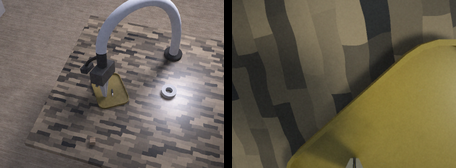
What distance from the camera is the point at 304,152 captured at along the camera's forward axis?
14.1 cm

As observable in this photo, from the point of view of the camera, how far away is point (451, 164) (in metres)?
0.109

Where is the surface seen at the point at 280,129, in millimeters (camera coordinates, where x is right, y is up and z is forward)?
(-56, -41, 146)

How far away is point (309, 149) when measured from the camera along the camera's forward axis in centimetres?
13.9

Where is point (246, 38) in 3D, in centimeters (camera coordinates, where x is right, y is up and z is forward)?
(-7.5, 3.5, 13.3)

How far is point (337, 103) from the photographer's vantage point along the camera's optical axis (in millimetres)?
125

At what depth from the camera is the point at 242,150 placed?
165mm

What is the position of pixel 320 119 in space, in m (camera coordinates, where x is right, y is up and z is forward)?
(-0.019, -0.029, 0.133)

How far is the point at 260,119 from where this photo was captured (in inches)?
5.87

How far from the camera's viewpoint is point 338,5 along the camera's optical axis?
0.109 m

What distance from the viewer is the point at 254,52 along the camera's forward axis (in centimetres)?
13.5

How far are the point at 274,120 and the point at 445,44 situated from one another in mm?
141

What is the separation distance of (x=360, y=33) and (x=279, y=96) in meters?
0.084

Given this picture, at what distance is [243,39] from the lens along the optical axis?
0.134 m
